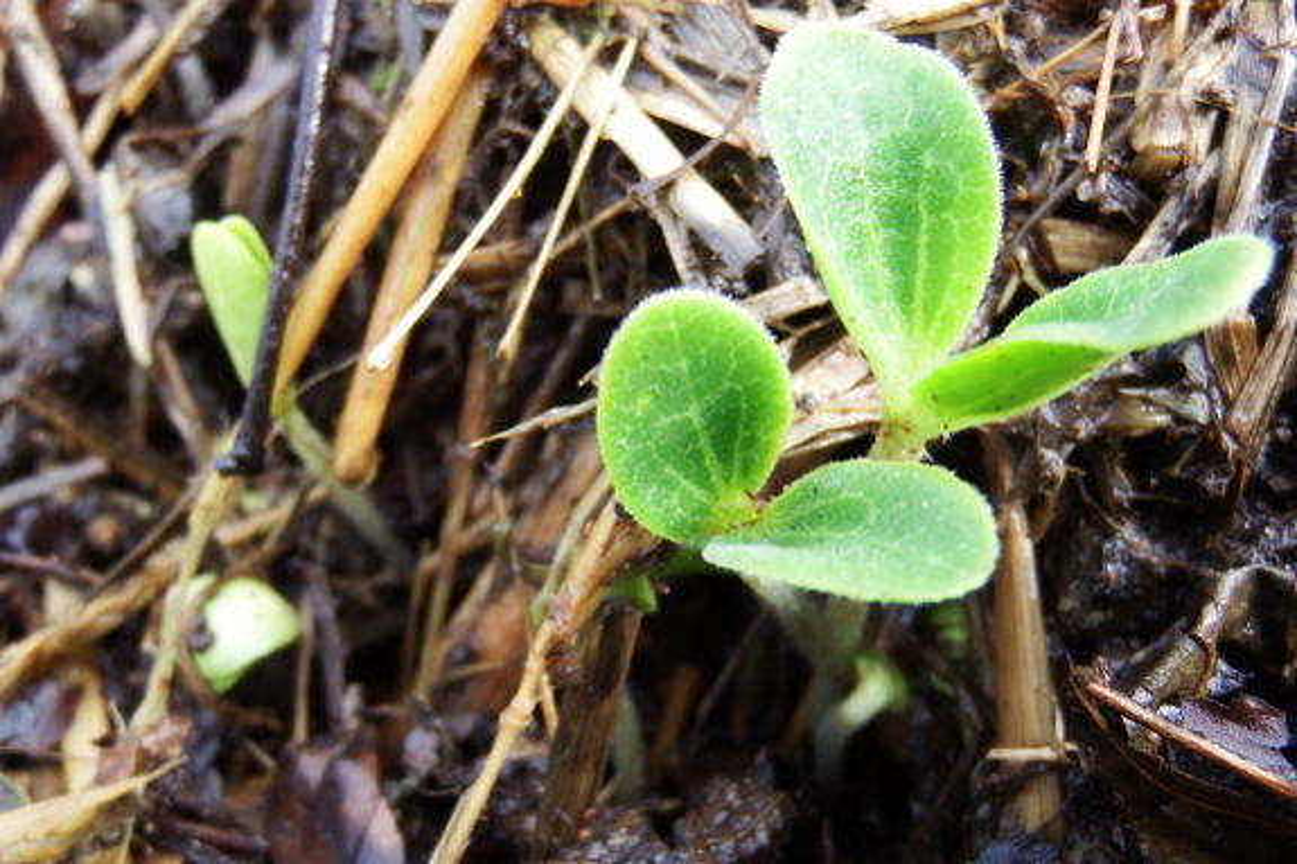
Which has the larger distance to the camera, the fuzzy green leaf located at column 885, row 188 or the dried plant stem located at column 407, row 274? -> The dried plant stem, it's more distant.
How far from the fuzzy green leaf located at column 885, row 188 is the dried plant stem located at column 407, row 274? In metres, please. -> That's roughly 0.056 metres.
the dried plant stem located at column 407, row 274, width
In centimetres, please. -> The dried plant stem located at column 407, row 274: about 0.4 centimetres.
